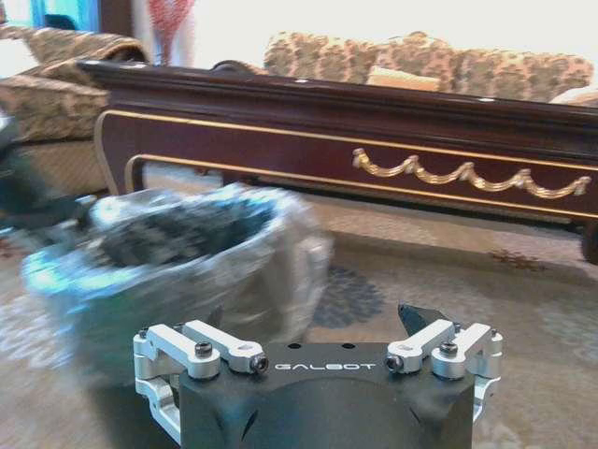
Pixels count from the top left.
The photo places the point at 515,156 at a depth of 721 millimetres.
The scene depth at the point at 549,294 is 1116 millimetres.
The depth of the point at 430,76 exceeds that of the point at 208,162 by 1510 millimetres.
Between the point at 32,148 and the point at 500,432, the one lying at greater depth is the point at 32,148.
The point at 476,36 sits 2511 millimetres from the camera.
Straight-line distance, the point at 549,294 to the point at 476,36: 2122 millimetres.
